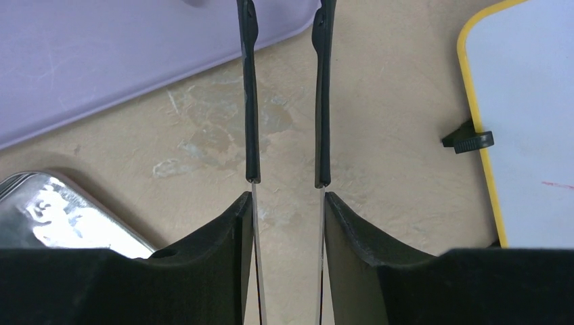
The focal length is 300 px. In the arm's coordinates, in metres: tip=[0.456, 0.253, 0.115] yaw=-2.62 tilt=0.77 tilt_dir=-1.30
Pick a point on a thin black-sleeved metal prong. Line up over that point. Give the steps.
Thin black-sleeved metal prong: at (323, 174)
Where the gripper would land: (262, 167)
Error right in the picture ~ 0.016 m
Error up in the picture ~ 0.012 m (as if seen from straight overhead; perspective puts the point's pixel below the landing spot)
Picture right, in the arm's axes = (cos(yaw), sin(yaw)) = (cos(-2.62), sin(-2.62)) = (-0.867, -0.498)
Picture up, in the arm's axes = (-sin(yaw), cos(yaw)) = (0.498, -0.867)
Move = error right * picture right + error up * picture up = 0.016 * (-0.867, -0.498) + 0.012 * (0.498, -0.867) = (-0.008, -0.018) m
Goal = tip + move = (0.456, 0.253) + (-0.008, -0.018) = (0.448, 0.235) m
Distance to move = sqrt((-0.008)**2 + (-0.018)**2) = 0.01970 m
Already lined up (within 0.02 m)? 0.01970 < 0.02, so yes
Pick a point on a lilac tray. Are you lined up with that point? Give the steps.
Lilac tray: at (90, 52)
Where the gripper would land: (262, 167)
Error right in the picture ~ -0.116 m
Error up in the picture ~ 0.085 m
Picture right, in the arm's axes = (cos(yaw), sin(yaw)) = (cos(-2.62), sin(-2.62)) = (-0.867, -0.498)
Picture up, in the arm's axes = (-sin(yaw), cos(yaw)) = (0.498, -0.867)
Move = error right * picture right + error up * picture up = -0.116 * (-0.867, -0.498) + 0.085 * (0.498, -0.867) = (0.143, -0.016) m
Goal = tip + move = (0.456, 0.253) + (0.143, -0.016) = (0.599, 0.237) m
Distance to move = sqrt(0.143**2 + (-0.016)**2) = 0.144 m
Lined up (within 0.02 m)? 0.144 >= 0.02, so no
